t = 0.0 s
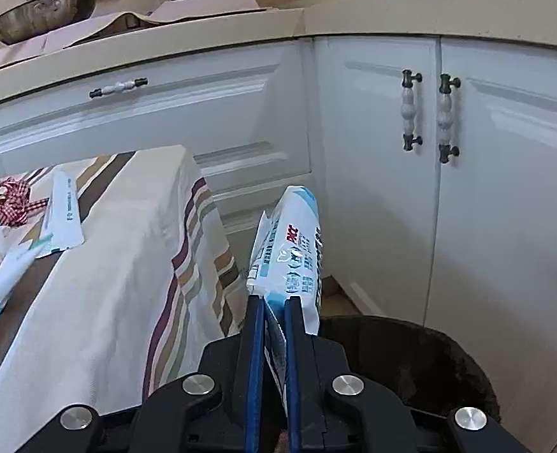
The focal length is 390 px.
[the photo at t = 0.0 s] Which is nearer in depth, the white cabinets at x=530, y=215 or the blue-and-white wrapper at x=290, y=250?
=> Of the white cabinets at x=530, y=215 and the blue-and-white wrapper at x=290, y=250, the one in front from the camera's view is the blue-and-white wrapper.
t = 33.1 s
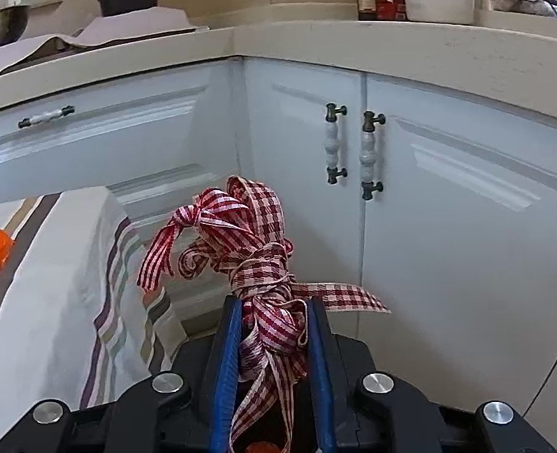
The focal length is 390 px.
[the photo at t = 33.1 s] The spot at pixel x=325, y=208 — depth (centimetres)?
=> The distance from the camera to the spot at pixel x=325, y=208 is 66 cm.
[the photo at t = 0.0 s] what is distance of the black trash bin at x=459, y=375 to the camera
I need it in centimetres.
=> The black trash bin at x=459, y=375 has a depth from the camera of 35 cm.
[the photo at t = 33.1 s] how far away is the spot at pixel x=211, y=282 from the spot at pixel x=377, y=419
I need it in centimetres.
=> distance from the spot at pixel x=377, y=419 to the spot at pixel x=211, y=282 is roughly 97 cm
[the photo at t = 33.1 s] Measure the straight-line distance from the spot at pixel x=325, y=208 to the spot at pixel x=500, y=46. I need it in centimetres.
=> The distance of the spot at pixel x=325, y=208 from the spot at pixel x=500, y=46 is about 43 cm.
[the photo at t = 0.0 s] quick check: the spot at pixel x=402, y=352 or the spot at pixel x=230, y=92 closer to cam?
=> In the comparison between the spot at pixel x=402, y=352 and the spot at pixel x=230, y=92, the closer to the camera is the spot at pixel x=402, y=352.
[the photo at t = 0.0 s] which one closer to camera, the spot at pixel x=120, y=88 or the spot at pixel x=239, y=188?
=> The nearer to the camera, of the spot at pixel x=120, y=88 and the spot at pixel x=239, y=188, is the spot at pixel x=120, y=88.
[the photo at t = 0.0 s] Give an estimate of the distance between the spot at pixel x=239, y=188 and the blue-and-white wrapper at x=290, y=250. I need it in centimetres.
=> The distance separating the spot at pixel x=239, y=188 and the blue-and-white wrapper at x=290, y=250 is roughly 73 cm.
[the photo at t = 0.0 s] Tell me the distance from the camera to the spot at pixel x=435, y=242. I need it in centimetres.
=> The spot at pixel x=435, y=242 lies at roughly 58 cm from the camera.
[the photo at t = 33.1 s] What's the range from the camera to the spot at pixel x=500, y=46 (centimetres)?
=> Measured from the camera, the spot at pixel x=500, y=46 is 26 cm away.
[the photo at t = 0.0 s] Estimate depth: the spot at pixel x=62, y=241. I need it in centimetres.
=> Measured from the camera, the spot at pixel x=62, y=241 is 28 cm away.
